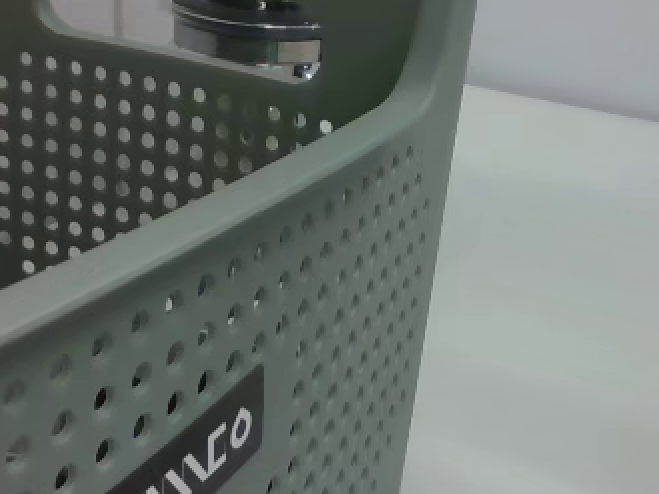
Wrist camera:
[request] what's the real distance the point at 227,87 to the point at 437,483
Measure in centimeters.
[reply] Looks like 15.3 centimetres.
[request] Which is further into the scene, the point at 243,333 or the point at 17,217?
[reply] The more distant is the point at 17,217.
[request] camera to the point at 103,7 longer than camera to the point at 227,87?
[reply] yes
[request] depth of the point at 397,371
Measure in centimeters.
[reply] Somewhere near 34.4 centimetres.
[request] The point at 17,217 is how far from the point at 243,333 in centimeters?
[reply] About 23.6 centimetres, straight-line.
[request] Based on this photo, what's the distance between the point at 479,41 and the point at 397,371 in centimeters?
[reply] 60.9 centimetres or so.
[request] hey which is further back, the point at 479,41 or the point at 437,483
[reply] That would be the point at 479,41.
